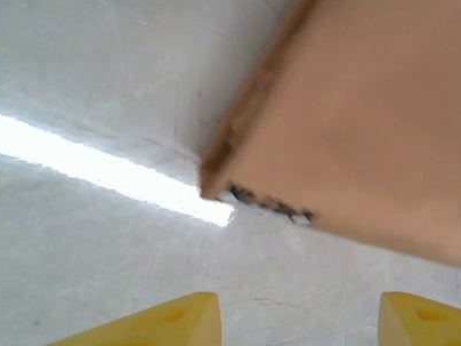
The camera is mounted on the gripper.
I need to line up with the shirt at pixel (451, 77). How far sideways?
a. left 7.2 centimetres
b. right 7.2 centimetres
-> b.
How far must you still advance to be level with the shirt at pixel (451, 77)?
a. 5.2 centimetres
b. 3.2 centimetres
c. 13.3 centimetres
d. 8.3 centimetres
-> c.
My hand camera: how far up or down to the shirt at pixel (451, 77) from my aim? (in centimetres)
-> Up 1.0 centimetres
